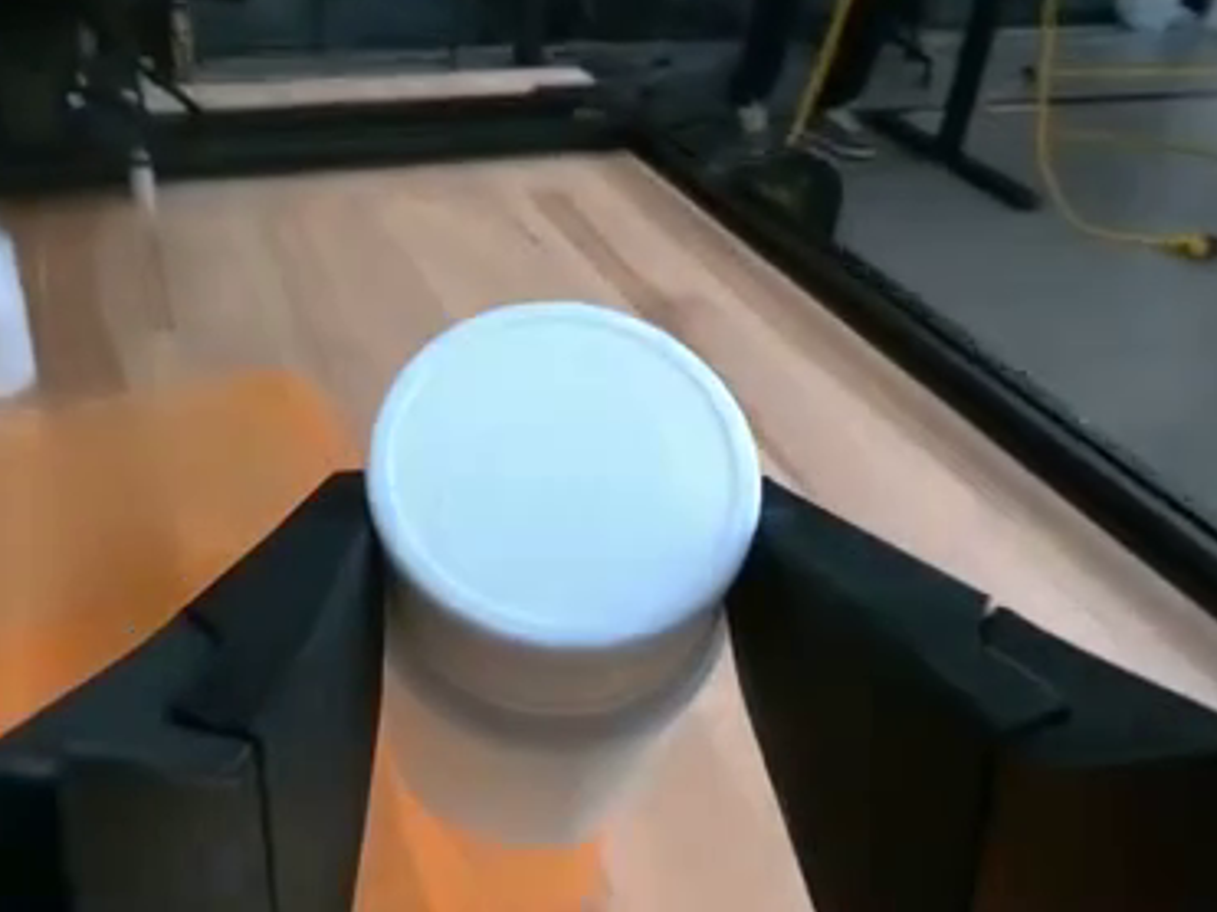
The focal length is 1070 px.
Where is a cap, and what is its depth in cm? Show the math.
Location: (562, 447)
Edges: (369, 475), (759, 475)
Size in pixels = 759 − 369 = 390 px
Physical size ≈ 3.4 cm
Depth = focal length × physical size ÷ size in pixels = 1070 × 3.4 ÷ 390 = 9.3 cm
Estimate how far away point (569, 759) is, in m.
0.100
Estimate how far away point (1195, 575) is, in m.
0.353
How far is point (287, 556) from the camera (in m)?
0.086
